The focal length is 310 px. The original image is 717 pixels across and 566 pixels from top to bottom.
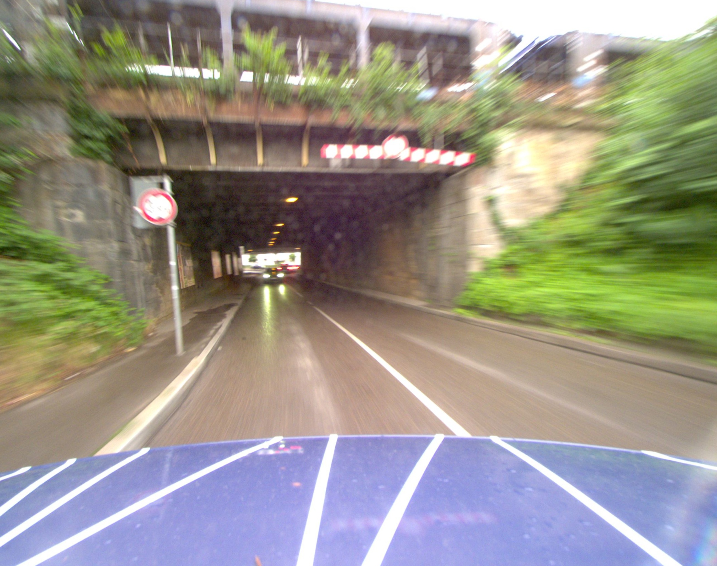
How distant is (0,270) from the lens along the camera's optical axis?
503 cm

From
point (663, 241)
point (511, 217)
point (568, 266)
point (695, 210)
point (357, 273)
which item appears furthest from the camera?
point (357, 273)

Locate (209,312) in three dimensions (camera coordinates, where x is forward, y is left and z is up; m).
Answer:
(11.68, 5.78, -1.12)

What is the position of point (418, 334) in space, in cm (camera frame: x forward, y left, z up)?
(752, -136, -121)

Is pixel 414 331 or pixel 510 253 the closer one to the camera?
pixel 414 331

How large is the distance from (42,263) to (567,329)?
982 cm

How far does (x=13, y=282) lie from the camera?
462 centimetres

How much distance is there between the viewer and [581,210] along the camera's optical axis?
30.8ft

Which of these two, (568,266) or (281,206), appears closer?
(568,266)

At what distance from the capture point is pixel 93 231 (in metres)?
6.23

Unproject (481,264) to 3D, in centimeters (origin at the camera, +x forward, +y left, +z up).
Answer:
(907, -338, 53)

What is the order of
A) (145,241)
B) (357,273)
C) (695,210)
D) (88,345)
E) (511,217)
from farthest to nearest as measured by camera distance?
(357,273) → (511,217) → (145,241) → (695,210) → (88,345)

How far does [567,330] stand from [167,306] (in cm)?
1048

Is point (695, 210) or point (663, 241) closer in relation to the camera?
point (695, 210)

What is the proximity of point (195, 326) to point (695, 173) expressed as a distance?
447 inches

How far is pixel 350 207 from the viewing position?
48.9 feet

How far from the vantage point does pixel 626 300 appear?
5709 mm

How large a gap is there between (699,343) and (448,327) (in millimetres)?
4444

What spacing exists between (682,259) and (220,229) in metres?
22.2

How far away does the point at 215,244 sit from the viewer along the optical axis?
20589 mm

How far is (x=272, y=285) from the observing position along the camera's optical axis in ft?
85.9

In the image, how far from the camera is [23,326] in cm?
389

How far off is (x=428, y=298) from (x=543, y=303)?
4757mm
